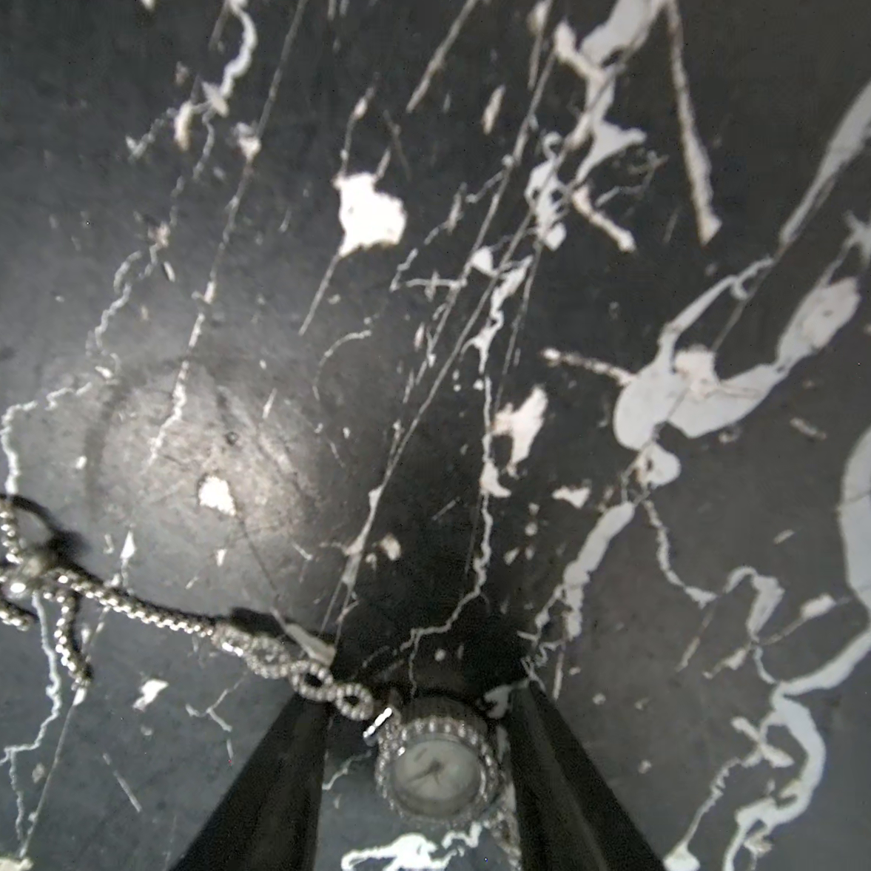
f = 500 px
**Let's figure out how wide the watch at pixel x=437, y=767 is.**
Around 2.3 centimetres.

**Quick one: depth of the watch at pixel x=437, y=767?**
Around 9.3 centimetres.

